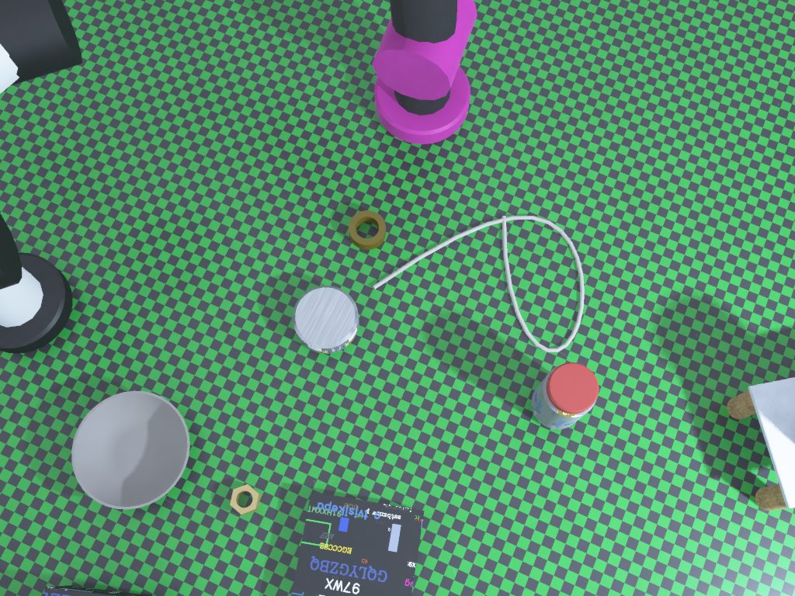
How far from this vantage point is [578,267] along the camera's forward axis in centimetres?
115.1

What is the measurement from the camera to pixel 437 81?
1.058m

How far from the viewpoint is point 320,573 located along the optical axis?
1.013 meters

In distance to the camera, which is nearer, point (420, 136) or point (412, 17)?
point (412, 17)

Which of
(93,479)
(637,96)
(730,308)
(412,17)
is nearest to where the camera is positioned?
(412,17)

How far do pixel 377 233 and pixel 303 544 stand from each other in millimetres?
412

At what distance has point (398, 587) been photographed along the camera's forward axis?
1008mm

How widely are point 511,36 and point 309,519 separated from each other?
748mm

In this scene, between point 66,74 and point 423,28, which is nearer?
point 423,28

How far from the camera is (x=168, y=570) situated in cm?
103.8

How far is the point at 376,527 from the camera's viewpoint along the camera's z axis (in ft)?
3.375

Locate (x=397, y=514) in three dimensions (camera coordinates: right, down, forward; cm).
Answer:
(0.0, 26.2, 103.3)

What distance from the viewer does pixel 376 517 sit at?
1032 mm

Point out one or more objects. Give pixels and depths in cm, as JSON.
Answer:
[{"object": "can", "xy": [325, 319], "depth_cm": 109.8}]

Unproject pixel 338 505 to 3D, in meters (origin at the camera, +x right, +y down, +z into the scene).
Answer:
(-0.072, 0.252, 1.036)

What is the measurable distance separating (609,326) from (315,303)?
0.389 metres

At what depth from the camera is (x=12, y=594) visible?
1.030 meters

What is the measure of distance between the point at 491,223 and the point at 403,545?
44.2cm
